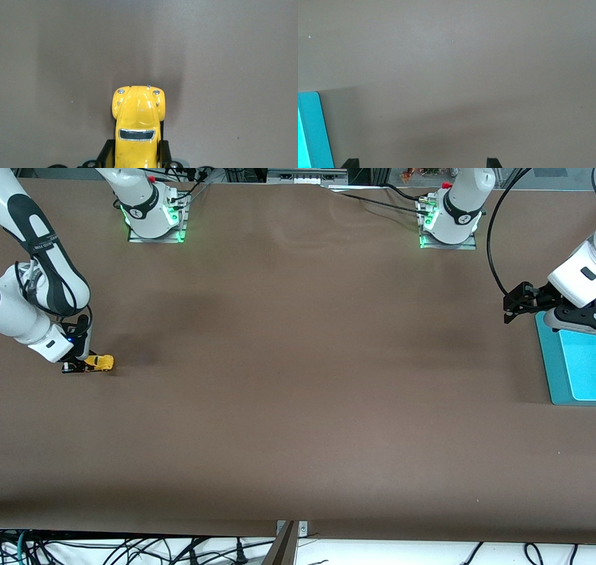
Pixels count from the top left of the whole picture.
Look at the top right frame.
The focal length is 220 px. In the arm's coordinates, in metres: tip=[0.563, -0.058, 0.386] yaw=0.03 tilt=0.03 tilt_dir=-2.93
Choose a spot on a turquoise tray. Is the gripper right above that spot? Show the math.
Turquoise tray: pixel (313, 127)
Where the gripper would land: (437, 90)
Error right in the image ~ -0.294 m
Error up in the image ~ -0.076 m
Image right, in the arm's axes = (cos(yaw), sin(yaw)) = (cos(0.03), sin(0.03)) = (1.000, 0.030)
Image up, in the arm's axes = (-sin(yaw), cos(yaw)) = (-0.030, 1.000)
Move = error right * image right + error up * image up = -0.294 * (1.000, 0.030) + (-0.076) * (-0.030, 1.000) = (-0.292, -0.085) m
Target = tip + move = (0.563, -0.058) + (-0.292, -0.085) = (0.271, -0.143) m
Length of the move = sqrt((-0.292)**2 + (-0.085)**2) = 0.304 m
Lined up (within 0.02 m)? 0.304 >= 0.02, so no
